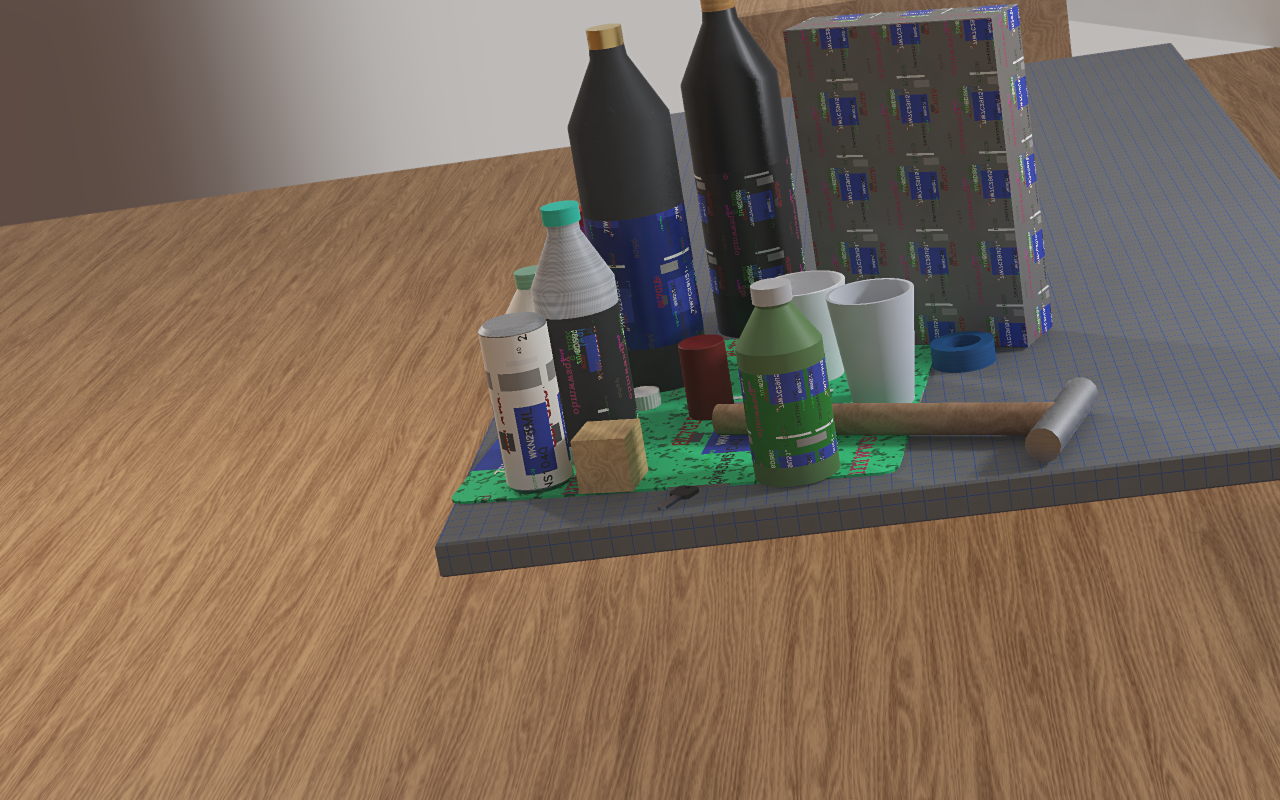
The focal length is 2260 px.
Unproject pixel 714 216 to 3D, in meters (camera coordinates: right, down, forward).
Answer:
(0.067, -0.166, 2.037)

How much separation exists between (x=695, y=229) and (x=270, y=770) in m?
0.938

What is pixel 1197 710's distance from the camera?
2.640 m

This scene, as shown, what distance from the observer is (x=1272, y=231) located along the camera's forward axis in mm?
2119

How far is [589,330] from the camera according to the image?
5.772 feet

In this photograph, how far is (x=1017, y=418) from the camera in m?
1.686

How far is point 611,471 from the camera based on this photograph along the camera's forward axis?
1.720 metres

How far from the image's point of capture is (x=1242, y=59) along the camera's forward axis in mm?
6076

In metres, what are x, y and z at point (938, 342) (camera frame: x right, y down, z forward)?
(0.251, -0.048, 1.897)

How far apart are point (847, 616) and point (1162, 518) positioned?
0.498 metres

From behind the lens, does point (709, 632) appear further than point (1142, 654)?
Yes

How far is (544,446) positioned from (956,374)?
36.5 centimetres

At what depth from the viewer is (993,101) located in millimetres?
1837

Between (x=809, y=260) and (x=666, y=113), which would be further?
(x=809, y=260)

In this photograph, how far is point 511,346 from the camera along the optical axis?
1710 mm

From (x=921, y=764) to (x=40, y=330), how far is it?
3282mm

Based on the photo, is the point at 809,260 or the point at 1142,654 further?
the point at 1142,654

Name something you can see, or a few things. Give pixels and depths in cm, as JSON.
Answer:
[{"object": "bottle", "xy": [582, 323], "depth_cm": 175.7}]
